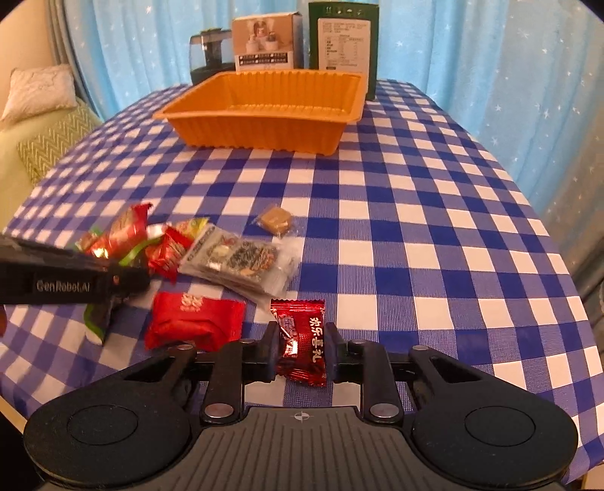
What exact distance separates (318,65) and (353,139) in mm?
212

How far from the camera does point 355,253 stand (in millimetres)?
226

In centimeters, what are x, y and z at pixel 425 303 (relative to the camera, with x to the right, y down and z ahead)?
(9.0, 3.1, 19.1)

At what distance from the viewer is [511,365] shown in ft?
0.492

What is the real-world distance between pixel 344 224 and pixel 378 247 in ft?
0.126

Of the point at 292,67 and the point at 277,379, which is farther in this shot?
the point at 292,67

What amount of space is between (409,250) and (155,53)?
1.202m

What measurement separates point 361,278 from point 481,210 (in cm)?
17.5

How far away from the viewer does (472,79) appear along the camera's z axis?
0.572 metres

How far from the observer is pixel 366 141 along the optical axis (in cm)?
35.8

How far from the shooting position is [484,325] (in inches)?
6.86

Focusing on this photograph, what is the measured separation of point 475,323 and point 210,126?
0.358 metres

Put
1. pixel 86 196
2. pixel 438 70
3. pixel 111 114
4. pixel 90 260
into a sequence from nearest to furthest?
pixel 90 260, pixel 86 196, pixel 438 70, pixel 111 114

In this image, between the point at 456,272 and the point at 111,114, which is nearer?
the point at 456,272

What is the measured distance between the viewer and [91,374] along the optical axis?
154mm

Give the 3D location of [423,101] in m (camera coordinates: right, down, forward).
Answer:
(0.259, -0.340, 0.492)

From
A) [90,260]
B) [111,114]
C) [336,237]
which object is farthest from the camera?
[111,114]

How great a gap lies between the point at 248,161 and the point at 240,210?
9.6cm

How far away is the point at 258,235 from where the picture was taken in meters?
0.243

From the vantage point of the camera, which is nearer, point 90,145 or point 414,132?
point 414,132

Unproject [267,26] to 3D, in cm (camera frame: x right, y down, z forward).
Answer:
(-7.4, -48.8, 43.3)

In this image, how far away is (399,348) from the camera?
170mm

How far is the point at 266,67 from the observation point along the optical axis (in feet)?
1.661
